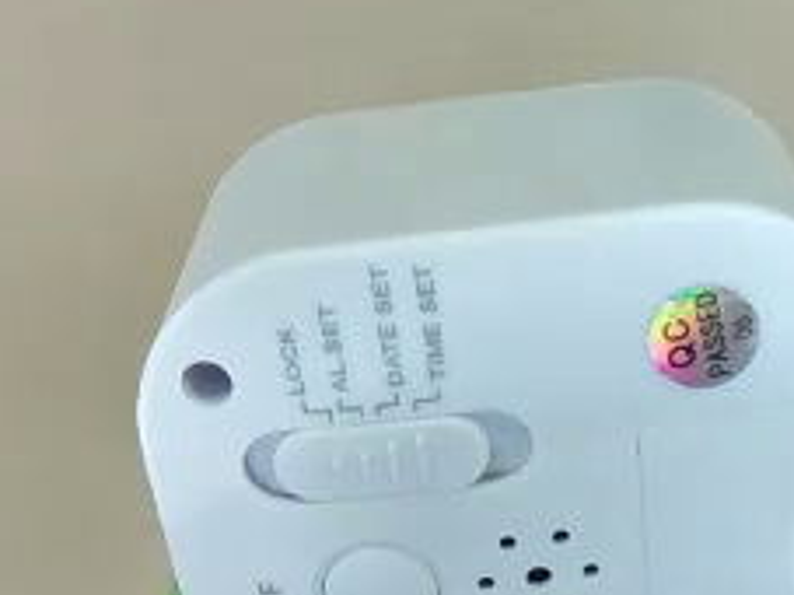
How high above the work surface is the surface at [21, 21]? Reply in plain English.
It's 0.0 cm up.
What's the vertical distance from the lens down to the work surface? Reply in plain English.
The camera is at 39.8 cm.
